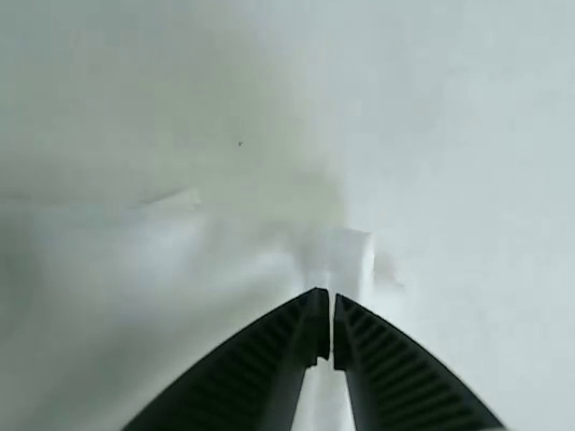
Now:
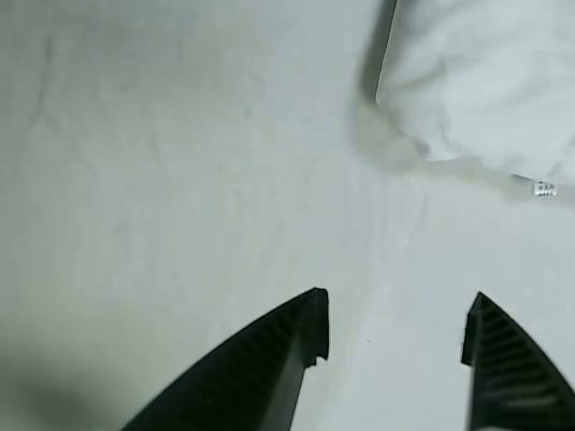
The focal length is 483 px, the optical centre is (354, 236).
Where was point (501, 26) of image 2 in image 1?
out of view
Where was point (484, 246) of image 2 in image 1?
out of view
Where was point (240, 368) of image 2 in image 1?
on the gripper
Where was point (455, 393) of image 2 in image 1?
out of view
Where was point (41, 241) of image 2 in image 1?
out of view
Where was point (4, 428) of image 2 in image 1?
out of view
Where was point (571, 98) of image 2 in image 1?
out of view
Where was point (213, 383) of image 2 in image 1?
on the gripper
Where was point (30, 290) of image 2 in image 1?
out of view
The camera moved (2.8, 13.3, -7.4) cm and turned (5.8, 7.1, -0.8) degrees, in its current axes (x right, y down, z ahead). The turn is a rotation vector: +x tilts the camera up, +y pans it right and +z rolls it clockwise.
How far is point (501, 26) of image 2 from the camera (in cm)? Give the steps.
Same point in image 1: out of view, so can't triangulate
Depth ≈ 23.0 cm
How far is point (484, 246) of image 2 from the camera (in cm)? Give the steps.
Same point in image 1: out of view, so can't triangulate
Depth ≈ 27.1 cm
